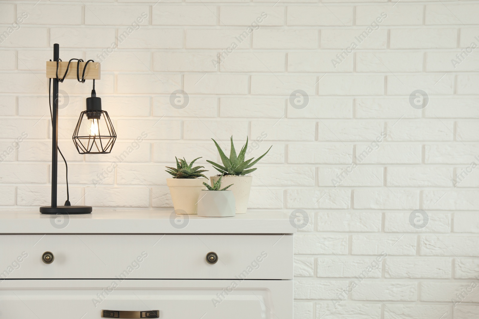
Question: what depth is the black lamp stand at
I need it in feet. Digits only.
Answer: 4.0

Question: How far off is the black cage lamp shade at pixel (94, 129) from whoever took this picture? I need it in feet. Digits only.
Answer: 4.1

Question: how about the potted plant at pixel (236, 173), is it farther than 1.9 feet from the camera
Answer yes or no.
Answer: yes

